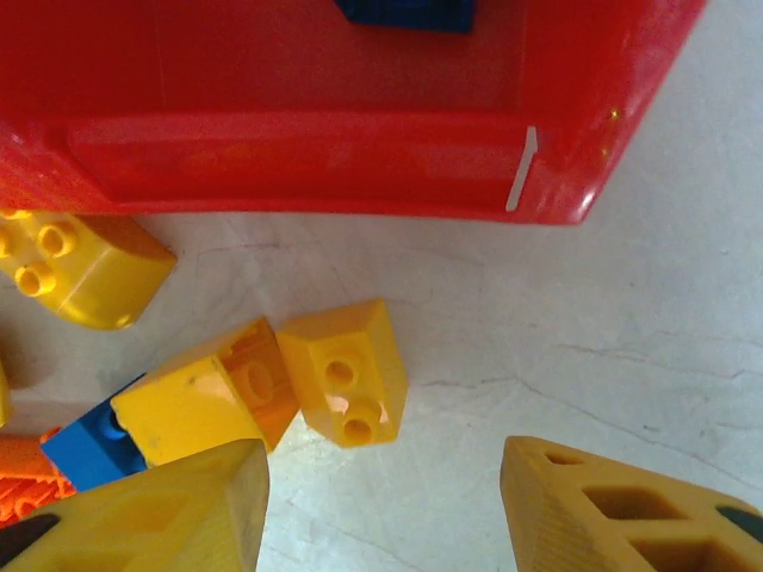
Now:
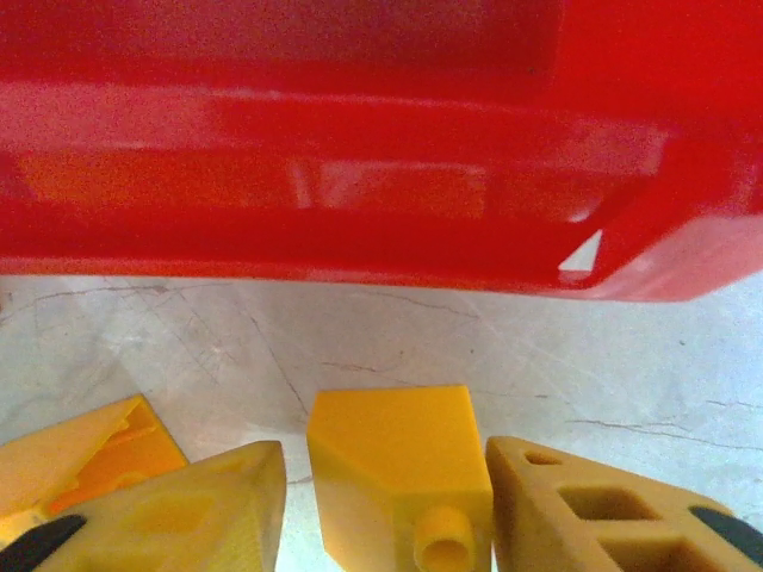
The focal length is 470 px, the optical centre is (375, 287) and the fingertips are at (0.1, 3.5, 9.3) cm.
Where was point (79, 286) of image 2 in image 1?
[226, 244]
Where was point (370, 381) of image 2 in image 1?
[410, 311]
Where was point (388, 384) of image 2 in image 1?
[423, 313]
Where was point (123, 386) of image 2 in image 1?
[247, 313]
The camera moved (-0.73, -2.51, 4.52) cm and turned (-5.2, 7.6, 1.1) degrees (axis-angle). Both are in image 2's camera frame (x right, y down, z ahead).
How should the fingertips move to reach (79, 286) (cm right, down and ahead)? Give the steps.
Match in image 1: (226, 244)
Lens distortion: small
Without the rotation = (226, 244) rotated by (5.2, -7.6, -1.1) degrees = (150, 201)
Parallax in y = 201 - 286 = -85 px
Pixels from centre = 201 - 287 = -86 px
Depth = (focal length * move down - pixels from centre * move ahead) / parallax = (470 * (-2.51) - (-86) * 4.52) / (-85) = (-1179.7 - (-388.72)) / (-85) = -790.98 / (-85) = 9.3 cm
Right of the camera = (x - centre x) * depth / focal length = (79 - 375) * 9.3 / 470 = -5.9 cm
Down from the camera = (y - centre y) * depth / focal length = (286 - 287) * 9.3 / 470 = 0.0 cm
Offset = (right, down, depth) - fingertips = (-5.9, 0.0, 9.3) - (0.1, 3.5, 9.3) = (-6.0, -3.5, 0.0) cm
Between the fingers? no
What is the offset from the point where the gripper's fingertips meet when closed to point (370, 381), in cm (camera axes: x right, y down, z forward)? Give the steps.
Match in image 1: (410, 311)
Lens distortion: small
Without the rotation = (410, 311) rotated by (5.2, -7.6, -1.1) degrees = (348, 268)
Parallax in y = 268 - 381 = -113 px
Pixels from centre = 268 - 287 = -19 px
Depth = (focal length * move down - pixels from centre * move ahead) / parallax = (470 * (-2.51) - (-19) * 4.52) / (-113) = (-1179.7 - (-85.88)) / (-113) = -1093.82 / (-113) = 9.7 cm
Right of the camera = (x - centre x) * depth / focal length = (370 - 375) * 9.7 / 470 = -0.1 cm
Down from the camera = (y - centre y) * depth / focal length = (381 - 287) * 9.7 / 470 = 1.9 cm
Offset = (right, down, depth) - fingertips = (-0.1, 1.9, 9.7) - (0.1, 3.5, 9.3) = (-0.2, -1.6, 0.4) cm
Between the fingers? maybe
